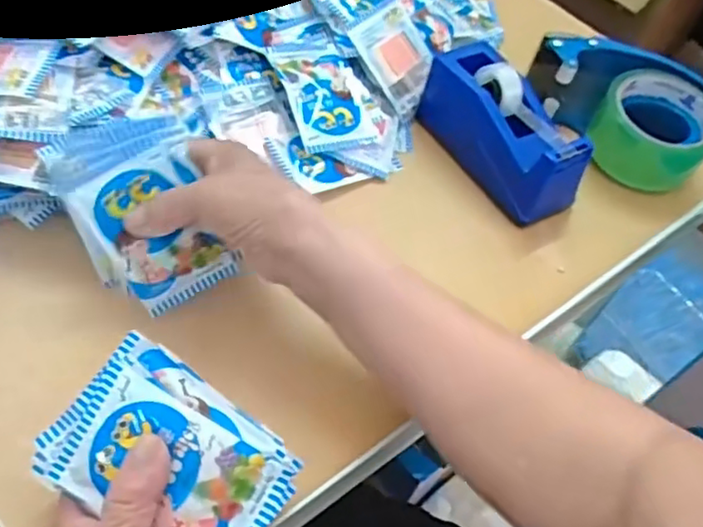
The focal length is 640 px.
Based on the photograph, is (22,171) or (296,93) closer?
(22,171)

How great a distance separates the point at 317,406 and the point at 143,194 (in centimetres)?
19.0

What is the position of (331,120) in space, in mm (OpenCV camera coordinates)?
(-16, -117, 518)

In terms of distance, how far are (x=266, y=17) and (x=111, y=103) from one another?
0.172 meters

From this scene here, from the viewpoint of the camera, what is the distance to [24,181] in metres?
0.411

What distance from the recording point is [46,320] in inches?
17.02

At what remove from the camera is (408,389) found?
0.354 metres

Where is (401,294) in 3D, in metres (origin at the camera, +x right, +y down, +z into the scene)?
(0.027, 0.017, 0.355)

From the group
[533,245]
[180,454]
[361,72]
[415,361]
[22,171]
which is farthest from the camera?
[361,72]

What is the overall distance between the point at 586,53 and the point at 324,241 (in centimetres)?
35.8

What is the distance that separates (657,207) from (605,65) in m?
0.139

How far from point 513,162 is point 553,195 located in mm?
40

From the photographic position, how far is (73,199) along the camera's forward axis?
0.377m

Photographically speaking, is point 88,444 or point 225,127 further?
point 225,127

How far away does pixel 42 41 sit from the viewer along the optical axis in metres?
0.450

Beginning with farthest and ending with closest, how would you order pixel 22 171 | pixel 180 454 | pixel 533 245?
pixel 533 245 > pixel 22 171 > pixel 180 454

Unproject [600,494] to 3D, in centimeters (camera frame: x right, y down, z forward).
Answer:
(11.8, 11.1, 31.2)

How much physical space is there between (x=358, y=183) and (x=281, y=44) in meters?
0.147

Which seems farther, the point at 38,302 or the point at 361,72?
the point at 361,72

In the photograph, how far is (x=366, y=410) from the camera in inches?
17.45

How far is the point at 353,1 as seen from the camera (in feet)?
1.844

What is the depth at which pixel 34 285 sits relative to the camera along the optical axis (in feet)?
1.460

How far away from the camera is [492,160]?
1.700ft
